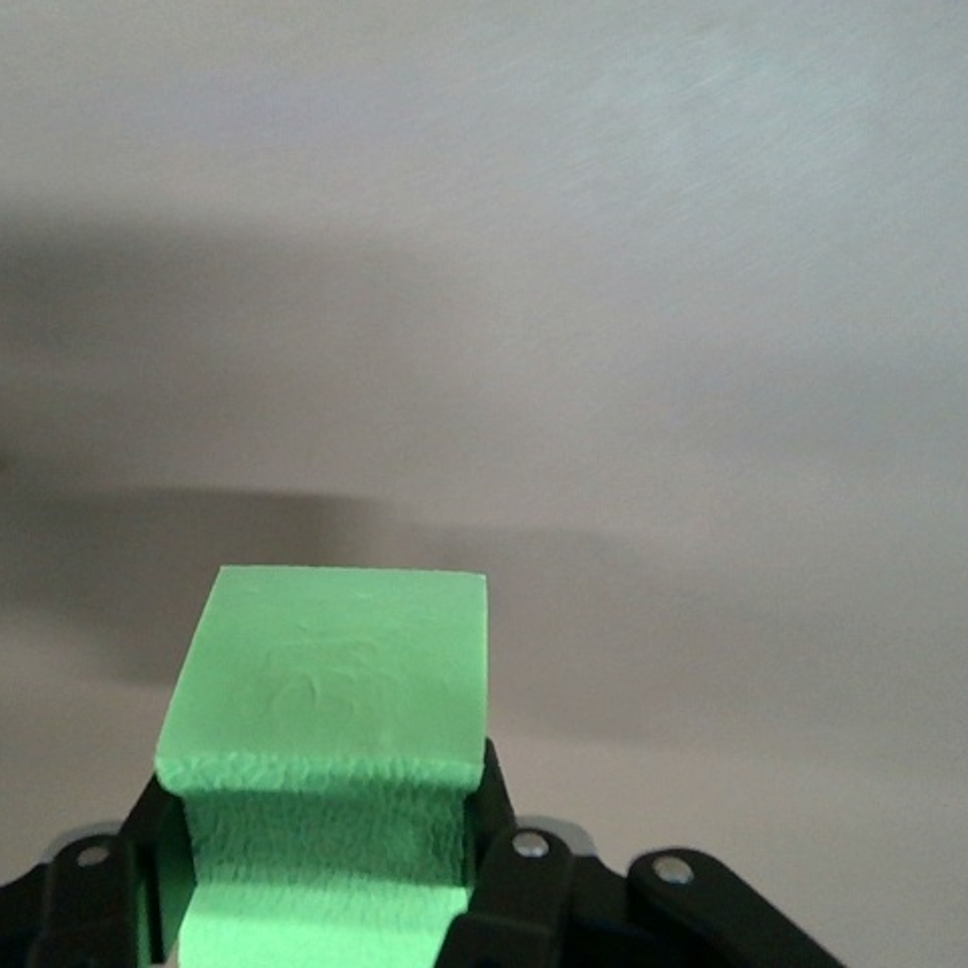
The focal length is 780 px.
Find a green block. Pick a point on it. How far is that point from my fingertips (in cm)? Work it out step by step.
Where the fingertips would meet: pixel (332, 771), depth ~ 16.4 cm
Green block: pixel (323, 737), depth ~ 12.9 cm
Ahead = object depth - fingertip depth = 12.9 - 16.4 = -3.5 cm
Right of the fingertips ~ 0.1 cm
Down from the fingertips ~ -1.8 cm
Distance = sqrt(ahead**2 + right**2 + down**2) = sqrt((-3.5)**2 + 0.1**2 + (-1.8)**2) = 3.9 cm
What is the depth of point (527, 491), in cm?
24.4
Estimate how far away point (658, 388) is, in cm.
23.1
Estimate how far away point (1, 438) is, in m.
0.24
